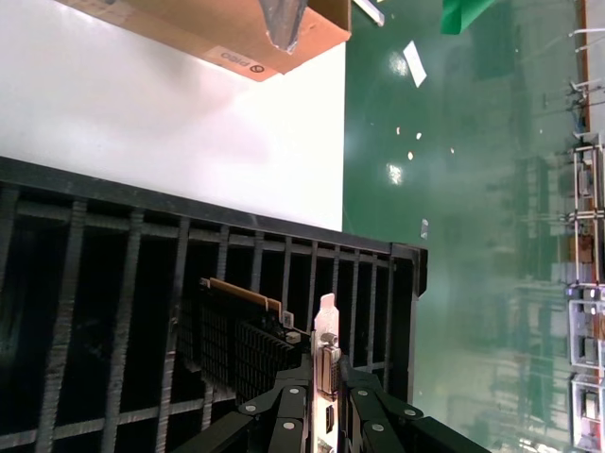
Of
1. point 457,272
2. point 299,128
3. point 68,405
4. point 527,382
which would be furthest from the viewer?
point 527,382

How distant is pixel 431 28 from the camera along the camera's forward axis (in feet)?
8.523

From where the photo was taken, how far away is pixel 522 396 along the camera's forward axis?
376.1 centimetres

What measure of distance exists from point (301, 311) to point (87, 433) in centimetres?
21.3

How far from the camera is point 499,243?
344.4 cm

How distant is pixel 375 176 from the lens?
2038mm

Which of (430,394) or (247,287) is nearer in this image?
(247,287)

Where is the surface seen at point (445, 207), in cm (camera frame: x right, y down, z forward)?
(101.3, -15.7, 265.6)

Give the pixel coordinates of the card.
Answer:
[241,341]

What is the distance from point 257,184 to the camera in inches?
20.35

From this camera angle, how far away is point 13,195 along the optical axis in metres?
0.227

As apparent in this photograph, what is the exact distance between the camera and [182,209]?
0.281 metres

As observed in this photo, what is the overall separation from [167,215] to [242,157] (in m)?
0.239

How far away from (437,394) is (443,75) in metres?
2.293

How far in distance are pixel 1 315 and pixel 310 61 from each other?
53.1cm

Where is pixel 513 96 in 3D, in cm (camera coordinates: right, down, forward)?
(223.4, -141.5, 391.9)

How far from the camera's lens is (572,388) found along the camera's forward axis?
5.259 m

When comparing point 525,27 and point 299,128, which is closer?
point 299,128
